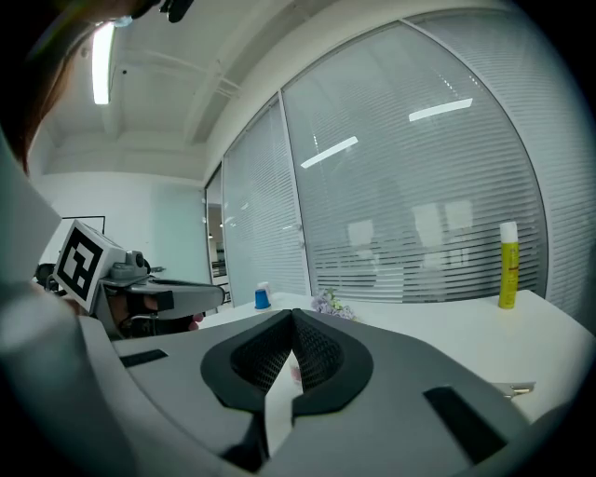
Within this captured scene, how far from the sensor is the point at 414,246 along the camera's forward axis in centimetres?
40.5

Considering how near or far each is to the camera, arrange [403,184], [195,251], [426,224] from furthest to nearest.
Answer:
[195,251] → [403,184] → [426,224]

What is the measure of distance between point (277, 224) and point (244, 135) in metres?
1.07

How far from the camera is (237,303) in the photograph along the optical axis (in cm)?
129.3

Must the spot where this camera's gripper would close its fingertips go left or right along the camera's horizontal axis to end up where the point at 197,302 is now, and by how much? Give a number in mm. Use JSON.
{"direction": "left", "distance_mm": 97}

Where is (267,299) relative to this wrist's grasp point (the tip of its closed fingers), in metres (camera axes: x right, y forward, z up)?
(-0.122, 0.471, -0.216)

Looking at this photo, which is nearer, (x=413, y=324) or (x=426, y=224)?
(x=413, y=324)

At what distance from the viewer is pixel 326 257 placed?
2.138 feet

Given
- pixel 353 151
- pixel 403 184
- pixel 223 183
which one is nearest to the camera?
pixel 403 184

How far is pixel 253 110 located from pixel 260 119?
17.8 cm

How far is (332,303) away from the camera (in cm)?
38.9

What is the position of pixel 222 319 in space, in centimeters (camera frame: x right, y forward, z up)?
(-31.1, 49.4, -33.7)

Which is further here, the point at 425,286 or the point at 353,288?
the point at 353,288

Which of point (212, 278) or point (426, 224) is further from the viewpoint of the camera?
point (212, 278)

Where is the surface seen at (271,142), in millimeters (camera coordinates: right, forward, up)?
(-185, 886, 686)

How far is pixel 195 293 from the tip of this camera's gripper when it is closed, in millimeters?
99

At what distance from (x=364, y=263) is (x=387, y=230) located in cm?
15.8

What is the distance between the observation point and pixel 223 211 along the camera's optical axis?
143.6cm

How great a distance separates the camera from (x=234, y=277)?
1286 mm

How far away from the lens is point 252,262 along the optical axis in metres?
1.05

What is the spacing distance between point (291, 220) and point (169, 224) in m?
1.97

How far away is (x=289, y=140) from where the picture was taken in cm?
76.7

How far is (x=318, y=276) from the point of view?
67.8 centimetres

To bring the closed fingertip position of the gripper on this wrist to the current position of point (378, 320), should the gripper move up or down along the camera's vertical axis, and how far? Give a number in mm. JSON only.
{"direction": "down", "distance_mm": 199}

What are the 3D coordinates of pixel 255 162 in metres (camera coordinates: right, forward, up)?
(-0.330, 1.015, 0.598)

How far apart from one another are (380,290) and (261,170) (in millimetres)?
1037

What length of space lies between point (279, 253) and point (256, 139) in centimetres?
97.1
